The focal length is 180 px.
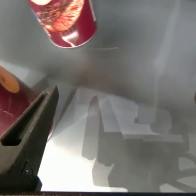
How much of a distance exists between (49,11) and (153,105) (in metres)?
0.153

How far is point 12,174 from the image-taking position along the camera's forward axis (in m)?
0.067

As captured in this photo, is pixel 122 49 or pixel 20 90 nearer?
pixel 20 90

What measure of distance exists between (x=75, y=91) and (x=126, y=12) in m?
0.142

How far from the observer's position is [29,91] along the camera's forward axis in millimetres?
176

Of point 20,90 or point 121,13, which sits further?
point 121,13

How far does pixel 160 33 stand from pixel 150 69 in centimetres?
6.1

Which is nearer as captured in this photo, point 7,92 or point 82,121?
point 7,92

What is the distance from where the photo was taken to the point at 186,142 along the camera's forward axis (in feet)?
0.572

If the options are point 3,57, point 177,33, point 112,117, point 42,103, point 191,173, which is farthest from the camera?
point 3,57

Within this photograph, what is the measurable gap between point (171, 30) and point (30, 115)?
0.223 meters

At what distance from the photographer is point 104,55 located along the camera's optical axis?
240 mm

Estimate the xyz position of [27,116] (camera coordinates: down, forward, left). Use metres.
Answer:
(0.009, 0.094, 0.036)

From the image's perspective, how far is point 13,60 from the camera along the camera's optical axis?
0.275m

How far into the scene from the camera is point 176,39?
0.761 feet

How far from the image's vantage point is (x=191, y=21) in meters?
0.233

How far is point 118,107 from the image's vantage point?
204 millimetres

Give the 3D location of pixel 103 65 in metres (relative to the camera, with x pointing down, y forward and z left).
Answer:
(-0.043, 0.233, -0.007)

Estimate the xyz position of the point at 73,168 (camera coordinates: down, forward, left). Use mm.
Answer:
(72, 185, 25)

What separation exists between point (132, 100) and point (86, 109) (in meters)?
0.055

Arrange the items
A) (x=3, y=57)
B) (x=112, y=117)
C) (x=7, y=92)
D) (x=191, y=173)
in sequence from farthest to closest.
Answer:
(x=3, y=57) → (x=112, y=117) → (x=191, y=173) → (x=7, y=92)

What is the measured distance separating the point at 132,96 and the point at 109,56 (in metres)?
0.067

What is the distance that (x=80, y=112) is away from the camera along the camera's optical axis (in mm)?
211
